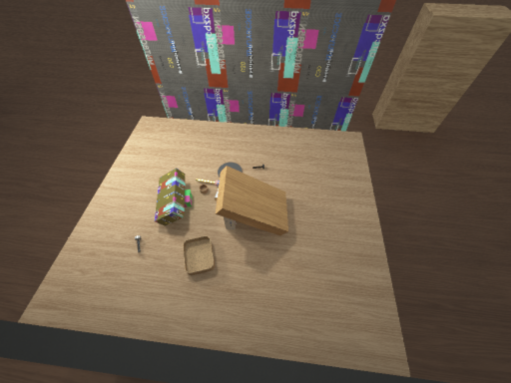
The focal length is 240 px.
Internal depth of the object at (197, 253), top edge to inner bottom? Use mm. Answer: 22
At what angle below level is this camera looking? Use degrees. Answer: 55
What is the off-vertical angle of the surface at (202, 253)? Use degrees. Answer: 90
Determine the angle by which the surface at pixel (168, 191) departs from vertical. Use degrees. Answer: 59
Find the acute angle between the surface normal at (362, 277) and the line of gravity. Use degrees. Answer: 0
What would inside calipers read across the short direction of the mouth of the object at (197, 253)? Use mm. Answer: 79
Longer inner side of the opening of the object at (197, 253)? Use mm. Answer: 100
